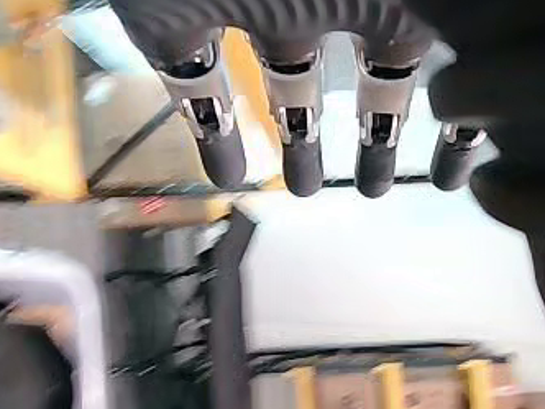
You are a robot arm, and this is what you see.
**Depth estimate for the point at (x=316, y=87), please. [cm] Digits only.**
14.8

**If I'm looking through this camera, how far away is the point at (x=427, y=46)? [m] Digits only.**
0.106

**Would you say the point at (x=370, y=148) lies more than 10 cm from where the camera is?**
Yes

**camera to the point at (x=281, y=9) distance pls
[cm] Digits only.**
8.2

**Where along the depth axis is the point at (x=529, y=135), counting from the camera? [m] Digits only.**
0.054

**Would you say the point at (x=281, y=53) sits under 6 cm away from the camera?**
No

